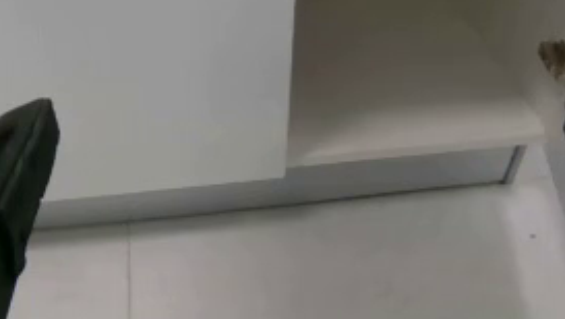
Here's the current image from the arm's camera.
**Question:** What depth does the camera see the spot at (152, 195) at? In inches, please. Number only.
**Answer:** 35.2

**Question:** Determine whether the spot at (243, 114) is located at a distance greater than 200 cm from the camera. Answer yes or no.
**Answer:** no

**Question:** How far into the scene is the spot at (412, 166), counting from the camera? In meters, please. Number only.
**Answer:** 0.966

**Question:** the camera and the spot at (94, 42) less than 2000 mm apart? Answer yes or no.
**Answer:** yes

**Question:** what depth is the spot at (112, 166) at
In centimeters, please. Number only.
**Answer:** 80.0

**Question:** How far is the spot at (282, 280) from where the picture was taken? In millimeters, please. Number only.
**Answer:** 870

